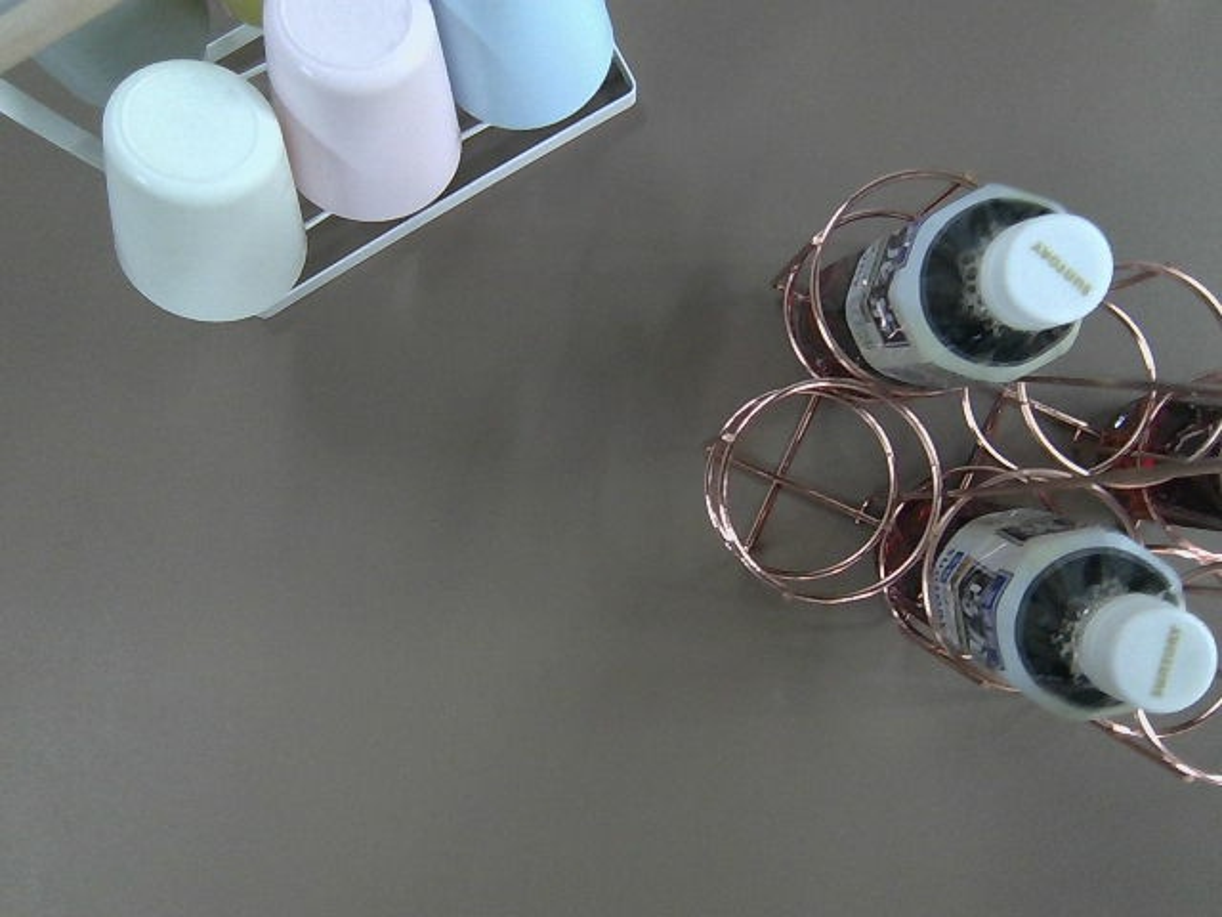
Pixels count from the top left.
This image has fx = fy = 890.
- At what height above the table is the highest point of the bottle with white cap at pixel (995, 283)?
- 18.4cm
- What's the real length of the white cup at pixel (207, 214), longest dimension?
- 10.0cm
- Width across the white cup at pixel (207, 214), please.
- 6.5cm
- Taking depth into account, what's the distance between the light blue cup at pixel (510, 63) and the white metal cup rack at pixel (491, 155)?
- 10.4cm
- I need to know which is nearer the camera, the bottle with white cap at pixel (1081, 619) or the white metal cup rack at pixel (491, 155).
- The bottle with white cap
